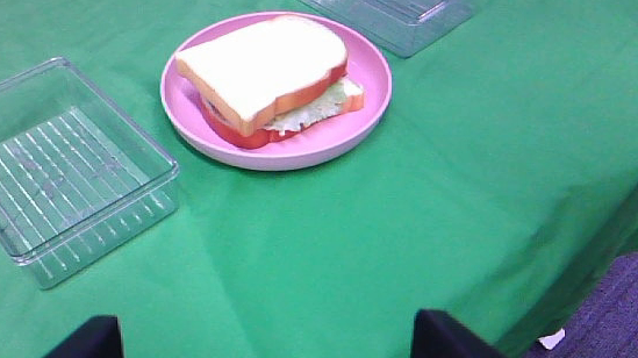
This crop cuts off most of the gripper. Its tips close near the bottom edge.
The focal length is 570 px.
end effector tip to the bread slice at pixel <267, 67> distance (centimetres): 40.2
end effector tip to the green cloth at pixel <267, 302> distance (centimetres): 28.9
